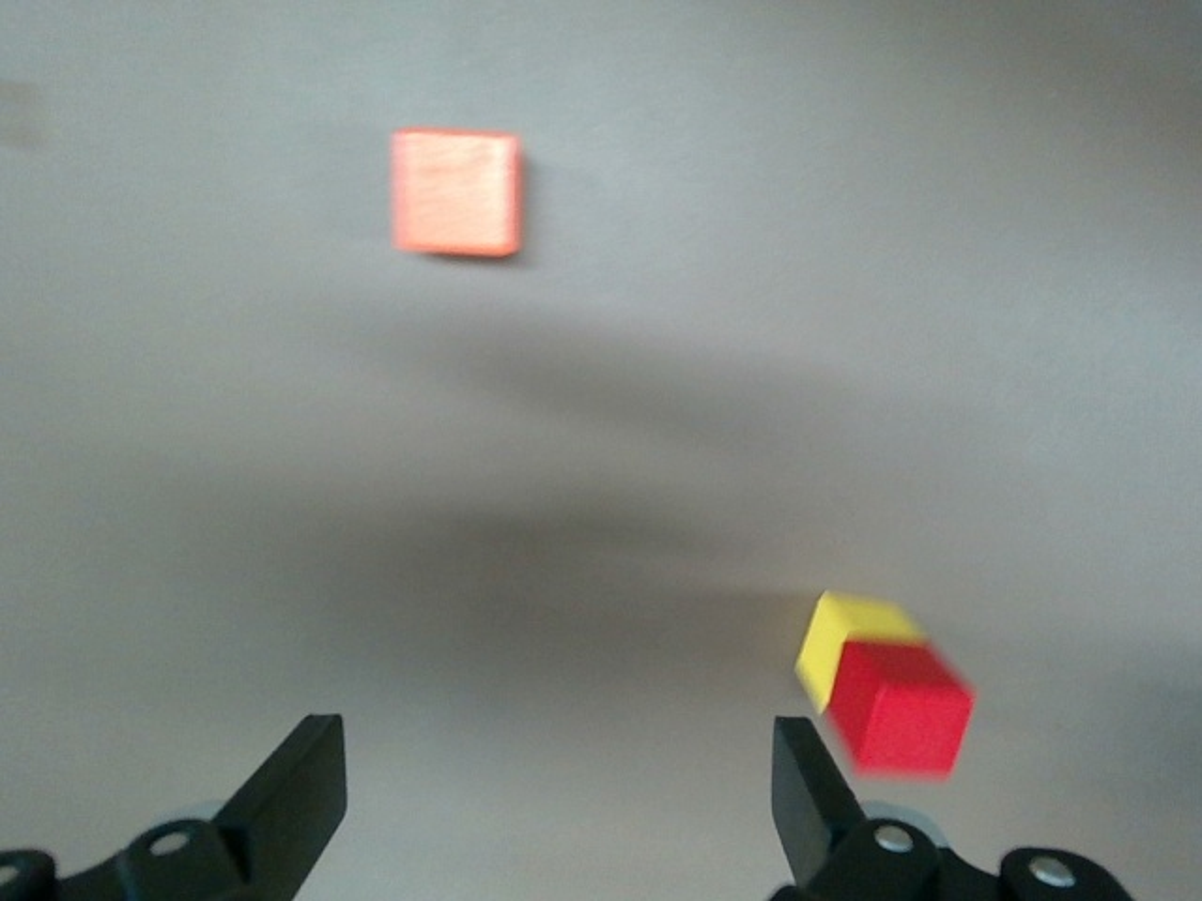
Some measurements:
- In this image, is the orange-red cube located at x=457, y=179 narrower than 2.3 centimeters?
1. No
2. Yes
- 1.
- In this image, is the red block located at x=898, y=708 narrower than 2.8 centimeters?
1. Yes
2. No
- 2.
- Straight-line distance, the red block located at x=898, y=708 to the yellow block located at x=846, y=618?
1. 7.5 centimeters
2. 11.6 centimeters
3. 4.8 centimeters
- 1.
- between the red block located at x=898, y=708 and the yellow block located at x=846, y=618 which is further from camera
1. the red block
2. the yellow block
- 2.
